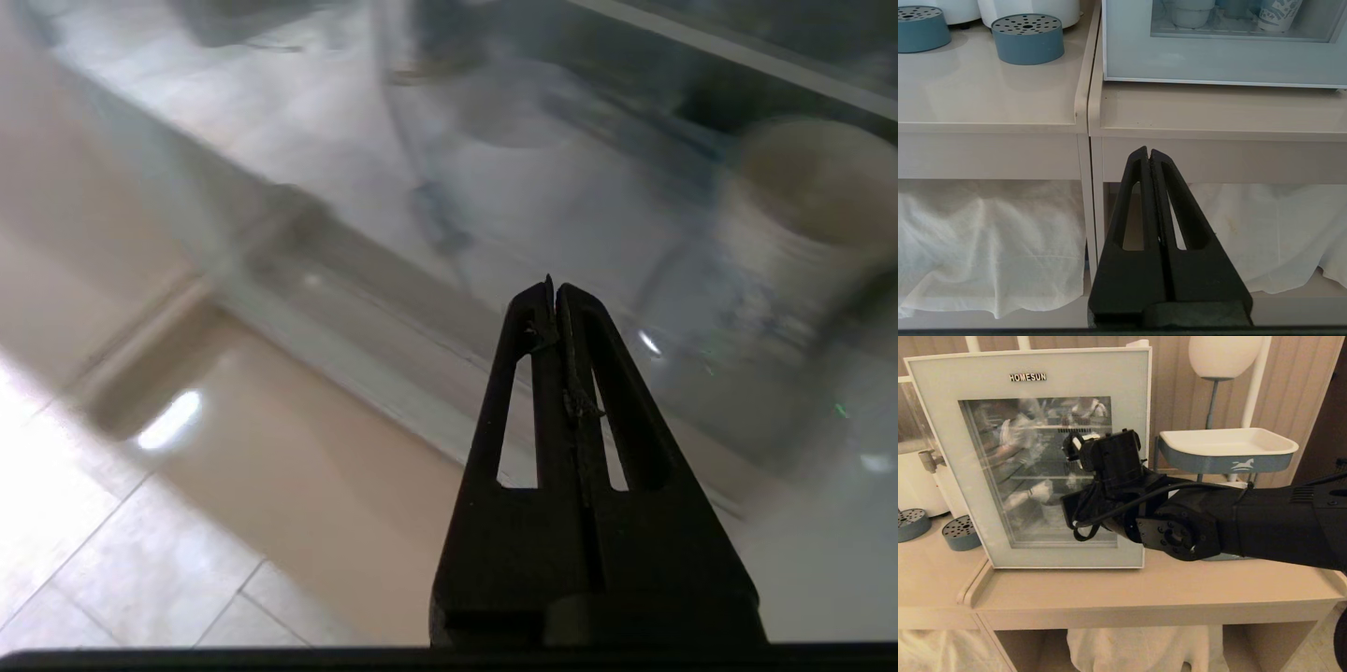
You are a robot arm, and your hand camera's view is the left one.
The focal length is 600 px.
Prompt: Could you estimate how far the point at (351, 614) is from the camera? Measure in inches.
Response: 12.4 in

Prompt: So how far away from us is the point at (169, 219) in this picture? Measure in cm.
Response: 47.3 cm

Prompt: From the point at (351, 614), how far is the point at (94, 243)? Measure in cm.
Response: 34.0 cm

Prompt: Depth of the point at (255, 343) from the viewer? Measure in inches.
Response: 16.0 in

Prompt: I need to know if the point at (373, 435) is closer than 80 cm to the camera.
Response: yep

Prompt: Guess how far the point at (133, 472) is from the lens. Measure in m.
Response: 0.371 m

